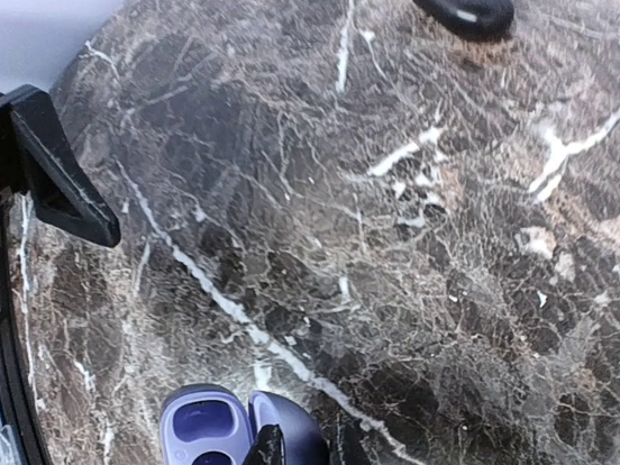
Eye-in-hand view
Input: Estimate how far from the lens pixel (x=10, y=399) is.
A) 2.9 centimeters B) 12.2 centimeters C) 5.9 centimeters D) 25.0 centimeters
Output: D
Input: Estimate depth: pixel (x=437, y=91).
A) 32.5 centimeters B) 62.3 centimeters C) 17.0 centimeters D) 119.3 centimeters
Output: C
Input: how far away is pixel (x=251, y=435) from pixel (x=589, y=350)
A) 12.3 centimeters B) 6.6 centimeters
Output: A
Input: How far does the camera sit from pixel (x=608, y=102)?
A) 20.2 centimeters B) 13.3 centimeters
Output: B
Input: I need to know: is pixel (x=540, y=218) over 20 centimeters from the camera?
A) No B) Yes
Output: A
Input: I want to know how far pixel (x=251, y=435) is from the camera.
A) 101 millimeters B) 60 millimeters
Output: A
